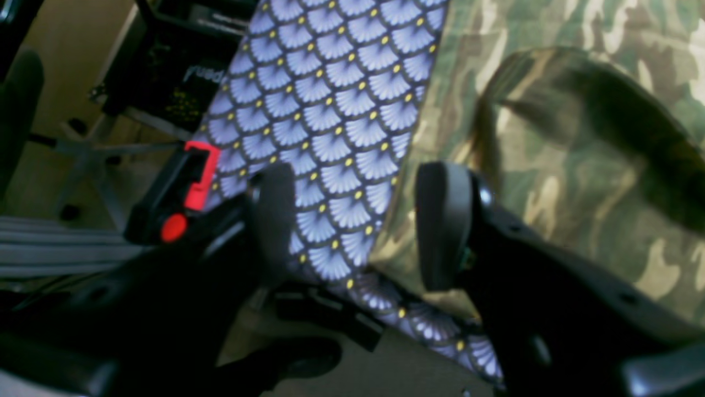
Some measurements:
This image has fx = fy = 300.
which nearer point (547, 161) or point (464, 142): Point (547, 161).
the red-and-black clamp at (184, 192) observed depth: 23.9 cm.
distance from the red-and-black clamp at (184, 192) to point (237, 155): 5.0 cm.
